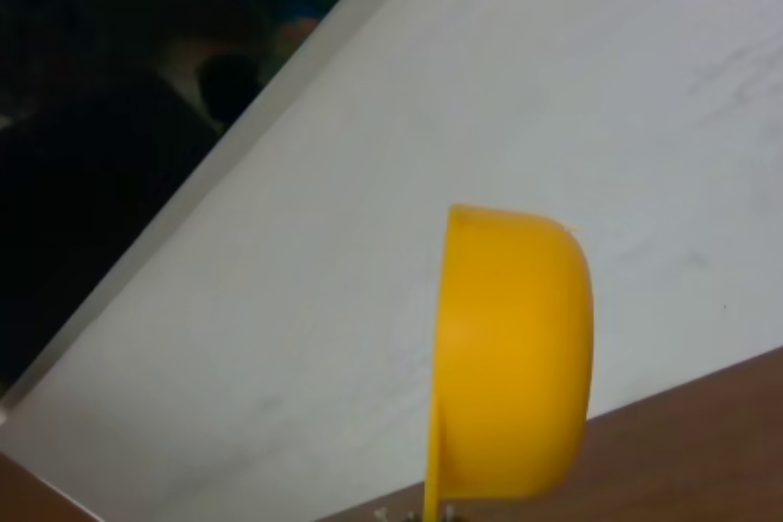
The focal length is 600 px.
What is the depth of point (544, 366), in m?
0.09
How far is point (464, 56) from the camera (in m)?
0.40
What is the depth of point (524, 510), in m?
0.51
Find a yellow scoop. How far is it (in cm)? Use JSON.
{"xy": [513, 339], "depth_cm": 9.4}
